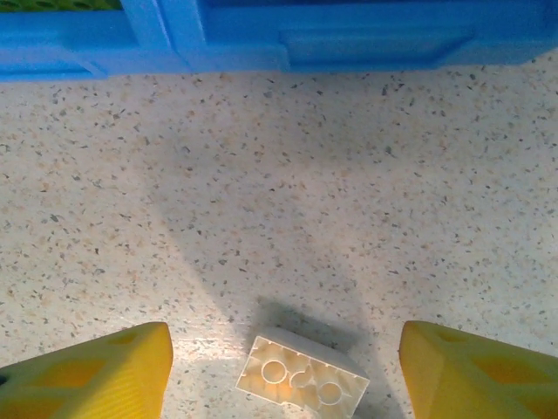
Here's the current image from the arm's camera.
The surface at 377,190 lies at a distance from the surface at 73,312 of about 18.7 centimeters.
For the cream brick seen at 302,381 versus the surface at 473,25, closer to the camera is the surface at 473,25.
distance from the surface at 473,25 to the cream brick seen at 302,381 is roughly 17.8 centimeters
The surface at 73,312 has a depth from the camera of 19.6 centimeters.
